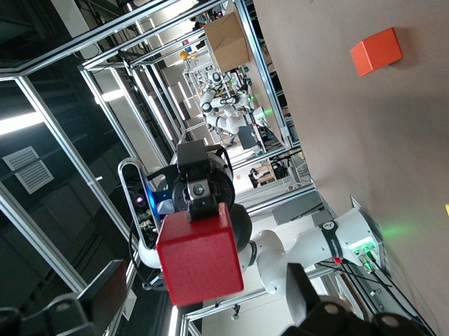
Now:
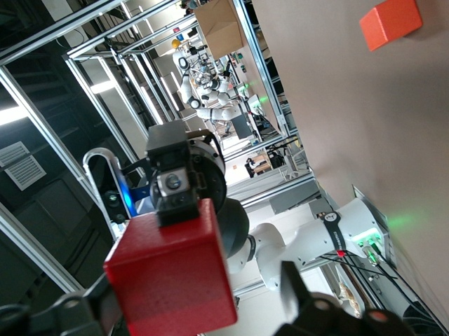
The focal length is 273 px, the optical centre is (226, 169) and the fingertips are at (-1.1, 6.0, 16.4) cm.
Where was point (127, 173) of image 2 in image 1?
[151, 179]
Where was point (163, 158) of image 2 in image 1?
[191, 171]
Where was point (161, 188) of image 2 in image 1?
[190, 194]
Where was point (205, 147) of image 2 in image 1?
[217, 159]
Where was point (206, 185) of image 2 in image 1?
[220, 192]
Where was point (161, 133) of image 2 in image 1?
[188, 151]
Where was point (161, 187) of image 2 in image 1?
[189, 193]
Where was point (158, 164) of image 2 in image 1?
[186, 175]
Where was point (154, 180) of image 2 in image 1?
[181, 187]
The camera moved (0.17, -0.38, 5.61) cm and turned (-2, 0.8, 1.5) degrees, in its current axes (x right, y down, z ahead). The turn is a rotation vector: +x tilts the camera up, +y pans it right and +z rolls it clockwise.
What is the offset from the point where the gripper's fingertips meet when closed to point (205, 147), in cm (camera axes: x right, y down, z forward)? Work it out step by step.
In image 1: (217, 159)
Lens distortion: small
With the camera's turn undone = (217, 159) rotated by (2, -0.8, -1.5) degrees = (213, 150)
Shift in x = 213 − 205 = 8 px, too small to triangulate
Depth by eye ≈ 29.5 cm
Right of the camera = (x − centre x) × depth / focal length = (205 − 226) × 29.5 / 273 = -2.3 cm
Down from the camera = (y − centre y) × depth / focal length = (147 − 169) × 29.5 / 273 = -2.4 cm
From the fingertips = (right, down, depth) − fingertips = (-2.3, -2.4, 29.5) − (-1.1, 6.0, 16.4) = (-1.2, -8.4, 13.1) cm
Would the fingertips close on that exact spot? no
